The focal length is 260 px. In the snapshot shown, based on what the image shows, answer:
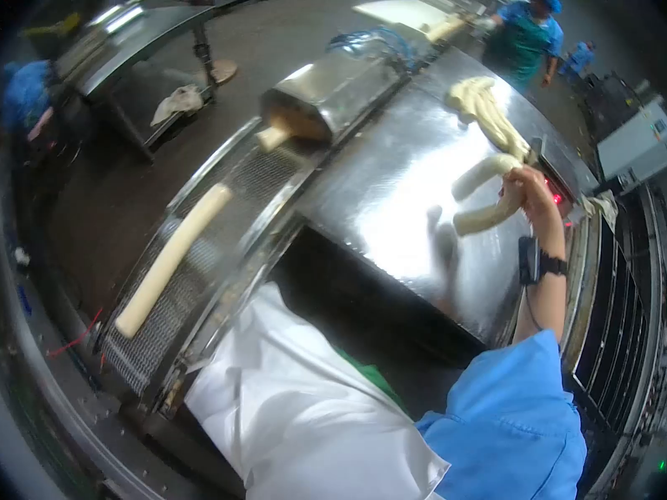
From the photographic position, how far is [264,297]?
64.7 centimetres

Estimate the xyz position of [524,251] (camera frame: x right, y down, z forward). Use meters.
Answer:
(0.276, -0.001, 0.297)

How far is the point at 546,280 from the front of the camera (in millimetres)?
273

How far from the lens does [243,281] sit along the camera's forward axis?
0.61m

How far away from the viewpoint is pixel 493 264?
0.54 m

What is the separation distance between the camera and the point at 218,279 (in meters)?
0.45

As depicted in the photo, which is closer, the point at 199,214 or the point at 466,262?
the point at 199,214

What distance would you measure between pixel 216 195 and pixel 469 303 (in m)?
0.59

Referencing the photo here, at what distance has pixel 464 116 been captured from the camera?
635 millimetres

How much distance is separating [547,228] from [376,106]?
523 millimetres

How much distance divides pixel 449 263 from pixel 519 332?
0.781 feet

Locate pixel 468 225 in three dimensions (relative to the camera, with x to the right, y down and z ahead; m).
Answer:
(0.268, -0.050, 0.460)

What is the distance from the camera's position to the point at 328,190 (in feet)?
1.75

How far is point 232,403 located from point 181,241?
0.38 metres

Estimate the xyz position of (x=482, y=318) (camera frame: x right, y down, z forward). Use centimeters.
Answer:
(33.7, 15.2, 49.6)

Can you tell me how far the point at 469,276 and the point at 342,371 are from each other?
0.34 m

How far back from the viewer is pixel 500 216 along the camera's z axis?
1.299ft

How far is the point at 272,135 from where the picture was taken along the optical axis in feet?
1.68

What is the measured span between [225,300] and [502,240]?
746mm
